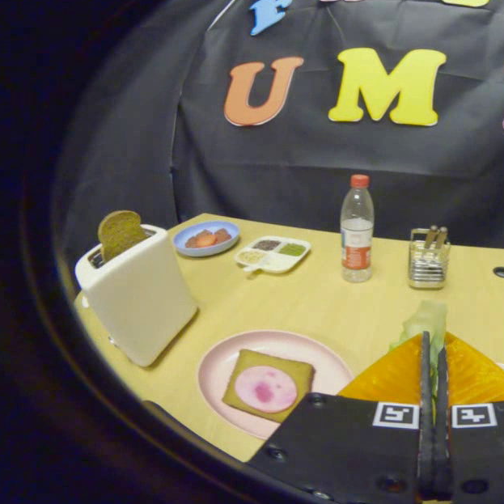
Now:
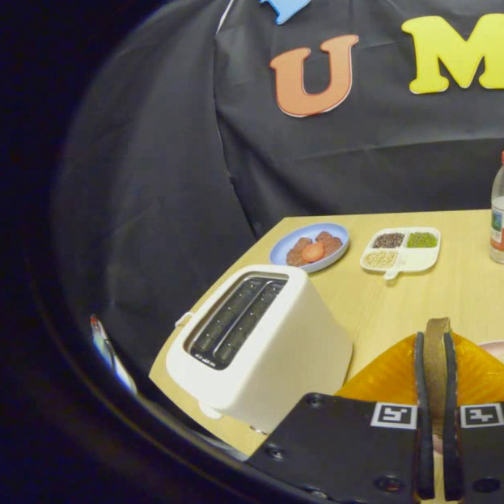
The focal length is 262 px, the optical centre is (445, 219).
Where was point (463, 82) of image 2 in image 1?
[375, 115]
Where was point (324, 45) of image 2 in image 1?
[275, 63]
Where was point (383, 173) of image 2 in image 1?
[288, 189]
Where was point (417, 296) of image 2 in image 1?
[263, 290]
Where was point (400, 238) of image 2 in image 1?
[277, 244]
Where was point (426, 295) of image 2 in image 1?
[271, 291]
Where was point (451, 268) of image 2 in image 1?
[304, 275]
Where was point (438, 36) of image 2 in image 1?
[365, 67]
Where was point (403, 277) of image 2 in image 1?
[261, 274]
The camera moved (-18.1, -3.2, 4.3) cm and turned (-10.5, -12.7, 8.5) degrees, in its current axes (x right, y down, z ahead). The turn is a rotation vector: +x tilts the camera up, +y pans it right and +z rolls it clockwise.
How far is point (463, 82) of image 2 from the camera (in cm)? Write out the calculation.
Same point in image 1: (375, 115)
Lens distortion: too large to triangulate
Depth by eye ~ 67.7 cm
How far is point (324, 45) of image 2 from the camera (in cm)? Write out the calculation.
Same point in image 1: (275, 63)
Lens distortion: too large to triangulate
Depth by eye ~ 59.1 cm
